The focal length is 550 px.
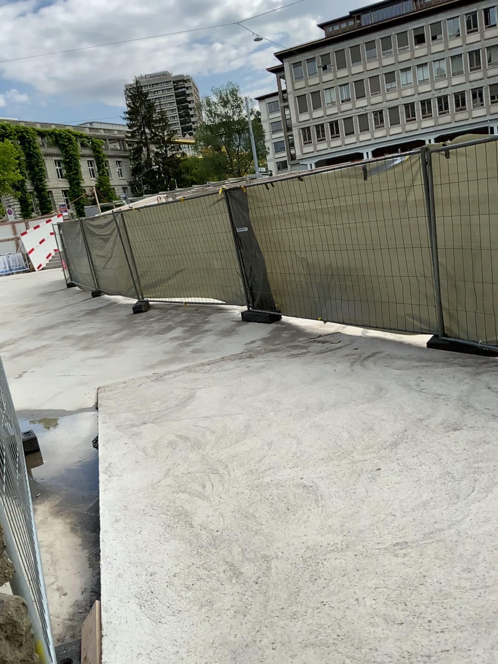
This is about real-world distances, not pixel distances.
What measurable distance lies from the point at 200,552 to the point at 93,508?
139 centimetres

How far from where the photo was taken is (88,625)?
2229 millimetres

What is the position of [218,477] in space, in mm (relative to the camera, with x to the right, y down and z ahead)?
(-191, 878, 3291)

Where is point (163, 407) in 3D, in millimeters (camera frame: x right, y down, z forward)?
(-784, 699, 4996)

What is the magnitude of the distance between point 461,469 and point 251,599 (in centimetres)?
138

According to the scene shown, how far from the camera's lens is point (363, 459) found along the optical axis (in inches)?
126

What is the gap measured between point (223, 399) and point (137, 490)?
168 cm

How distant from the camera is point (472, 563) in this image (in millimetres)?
2123

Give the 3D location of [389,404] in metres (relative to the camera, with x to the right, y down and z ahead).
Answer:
(1.01, 0.54, 4.01)

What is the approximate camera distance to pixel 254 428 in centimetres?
403

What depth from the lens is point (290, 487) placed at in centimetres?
300

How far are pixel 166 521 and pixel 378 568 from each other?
1150 mm

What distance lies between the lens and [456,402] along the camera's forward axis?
12.6 ft

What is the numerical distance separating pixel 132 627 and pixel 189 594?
0.25 m

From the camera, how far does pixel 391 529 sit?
244 cm

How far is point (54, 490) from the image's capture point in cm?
390

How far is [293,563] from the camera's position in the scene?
7.55 feet
